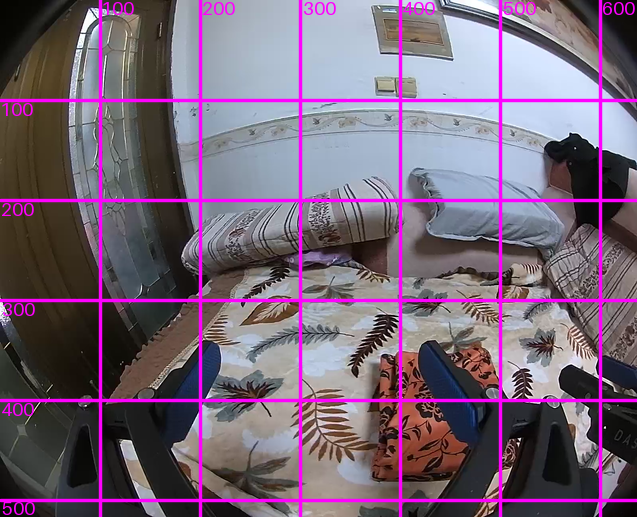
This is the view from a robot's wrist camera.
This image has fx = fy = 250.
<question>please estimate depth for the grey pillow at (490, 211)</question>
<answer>60.9 centimeters</answer>
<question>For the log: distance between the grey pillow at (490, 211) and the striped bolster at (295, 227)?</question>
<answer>61.2 centimeters</answer>
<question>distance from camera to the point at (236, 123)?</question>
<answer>95.2 centimeters</answer>
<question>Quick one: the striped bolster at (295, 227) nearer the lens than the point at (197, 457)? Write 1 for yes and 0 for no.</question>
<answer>0</answer>
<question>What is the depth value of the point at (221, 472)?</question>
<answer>27.0 centimeters</answer>
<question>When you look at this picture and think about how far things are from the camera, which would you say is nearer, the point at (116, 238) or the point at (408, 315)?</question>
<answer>the point at (408, 315)</answer>
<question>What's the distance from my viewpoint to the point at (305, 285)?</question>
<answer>75.5 centimeters</answer>
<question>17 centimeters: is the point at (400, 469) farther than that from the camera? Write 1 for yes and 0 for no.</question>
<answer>1</answer>
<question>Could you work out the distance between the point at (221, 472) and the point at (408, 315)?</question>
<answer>55.9 centimeters</answer>
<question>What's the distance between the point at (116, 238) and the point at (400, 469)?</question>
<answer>109.0 centimeters</answer>
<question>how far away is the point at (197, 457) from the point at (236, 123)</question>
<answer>123.1 centimeters</answer>
